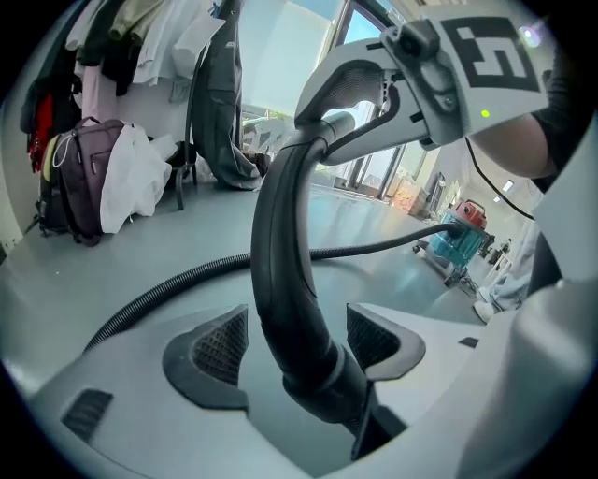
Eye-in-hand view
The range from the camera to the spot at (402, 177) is 2.19 m.
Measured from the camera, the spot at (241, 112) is 0.60 m away.
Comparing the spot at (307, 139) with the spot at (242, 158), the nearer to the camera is the spot at (307, 139).
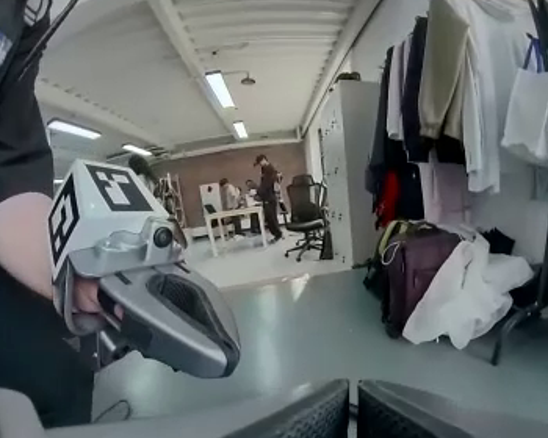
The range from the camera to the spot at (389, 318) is 0.86 m.
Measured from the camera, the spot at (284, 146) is 5.89 m away.
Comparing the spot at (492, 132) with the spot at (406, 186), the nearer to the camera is the spot at (492, 132).
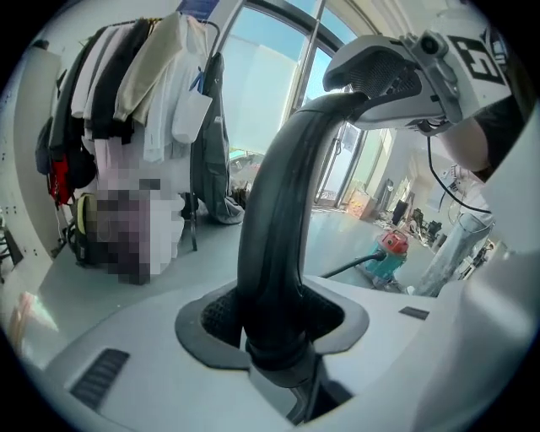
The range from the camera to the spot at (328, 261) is 1.03 m.
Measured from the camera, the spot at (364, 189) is 2.79 m away.
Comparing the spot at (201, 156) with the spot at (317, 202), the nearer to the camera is the spot at (201, 156).
